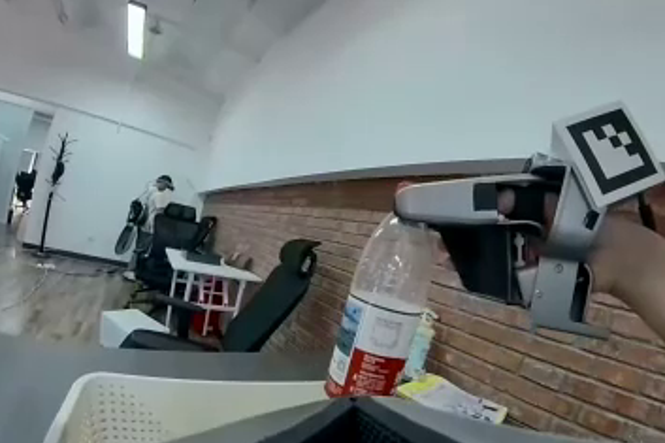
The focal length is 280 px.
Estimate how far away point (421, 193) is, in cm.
20.6
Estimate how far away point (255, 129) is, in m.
2.372
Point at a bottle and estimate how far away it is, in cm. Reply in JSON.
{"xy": [389, 293], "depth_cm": 21.5}
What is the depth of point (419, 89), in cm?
95.2
